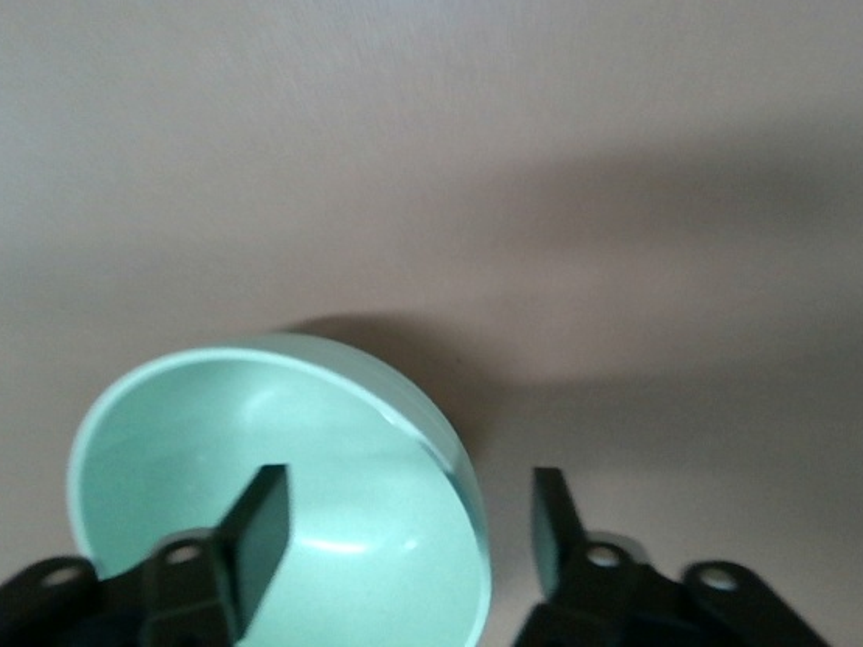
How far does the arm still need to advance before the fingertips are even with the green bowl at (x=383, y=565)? Roughly 49 mm.
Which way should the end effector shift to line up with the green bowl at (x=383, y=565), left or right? The answer is left.
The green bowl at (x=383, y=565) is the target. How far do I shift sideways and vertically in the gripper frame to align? Go 15 mm left and 52 mm down.
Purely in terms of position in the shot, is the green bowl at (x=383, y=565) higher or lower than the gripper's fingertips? The green bowl at (x=383, y=565) is lower in the shot.
